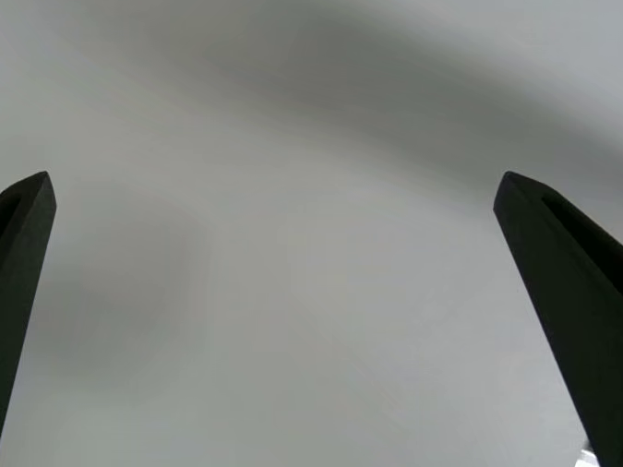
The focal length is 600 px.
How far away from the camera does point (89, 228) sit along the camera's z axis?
27.9 cm

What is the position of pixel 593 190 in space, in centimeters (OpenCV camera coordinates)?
(13.2, -2.1, 29.8)

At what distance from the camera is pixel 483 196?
0.29 m

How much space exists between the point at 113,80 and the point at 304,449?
0.20m

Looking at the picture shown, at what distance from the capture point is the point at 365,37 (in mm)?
305

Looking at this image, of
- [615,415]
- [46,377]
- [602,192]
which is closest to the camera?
[615,415]

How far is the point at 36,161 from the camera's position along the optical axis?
0.28 m

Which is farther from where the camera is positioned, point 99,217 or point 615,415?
point 99,217

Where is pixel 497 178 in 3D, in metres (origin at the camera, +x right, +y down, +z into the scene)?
(0.087, -0.026, 0.297)

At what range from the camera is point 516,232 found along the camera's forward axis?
121 mm

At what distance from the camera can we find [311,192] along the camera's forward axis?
0.29 m

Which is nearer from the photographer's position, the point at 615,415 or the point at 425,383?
the point at 615,415

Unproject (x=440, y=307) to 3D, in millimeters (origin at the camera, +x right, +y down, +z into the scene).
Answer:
(58, 34, 284)

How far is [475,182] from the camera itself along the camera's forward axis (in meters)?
0.29

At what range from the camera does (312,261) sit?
28.4 cm

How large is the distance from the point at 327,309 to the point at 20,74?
0.643 feet

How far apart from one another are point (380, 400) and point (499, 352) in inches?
2.29

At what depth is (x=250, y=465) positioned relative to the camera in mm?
266

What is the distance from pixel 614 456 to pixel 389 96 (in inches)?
9.07

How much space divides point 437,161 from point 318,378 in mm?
118

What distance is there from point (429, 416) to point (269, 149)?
144 mm

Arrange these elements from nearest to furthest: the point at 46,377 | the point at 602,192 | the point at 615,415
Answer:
the point at 615,415 < the point at 46,377 < the point at 602,192
